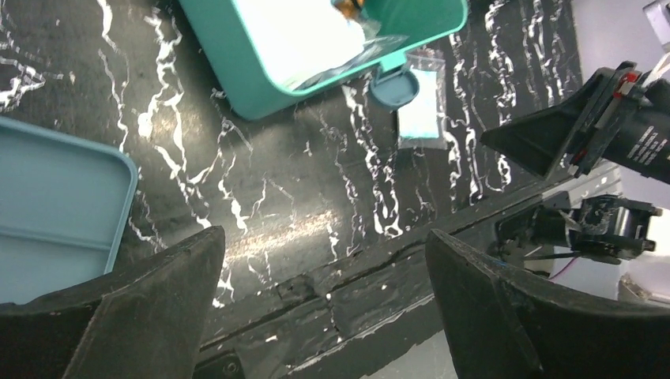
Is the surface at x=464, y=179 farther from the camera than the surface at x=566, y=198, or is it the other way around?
surface at x=566, y=198
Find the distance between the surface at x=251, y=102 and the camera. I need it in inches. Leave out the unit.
11.4
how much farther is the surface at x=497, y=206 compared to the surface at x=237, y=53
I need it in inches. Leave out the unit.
10.7
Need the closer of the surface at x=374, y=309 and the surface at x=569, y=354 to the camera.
surface at x=569, y=354
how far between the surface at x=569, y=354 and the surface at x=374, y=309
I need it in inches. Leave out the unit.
14.9
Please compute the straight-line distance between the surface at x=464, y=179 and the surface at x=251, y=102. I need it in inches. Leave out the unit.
13.2
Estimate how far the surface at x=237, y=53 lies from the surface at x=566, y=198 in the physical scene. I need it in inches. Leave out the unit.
24.4
